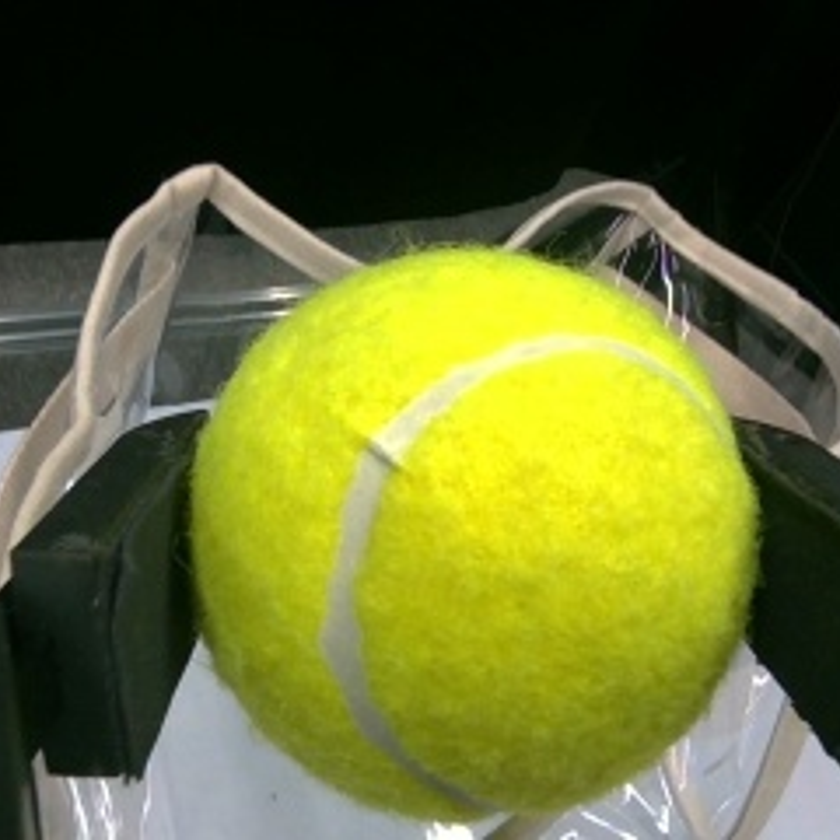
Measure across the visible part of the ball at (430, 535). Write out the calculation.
Real size ≈ 5.0 cm
Edge pixels: (195, 554), (754, 511)
Apparent size = √((754 - 195)² + (554 - 511)²) = 561 px
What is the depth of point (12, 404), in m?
1.125
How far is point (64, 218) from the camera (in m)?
1.219
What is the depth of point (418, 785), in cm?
6.1
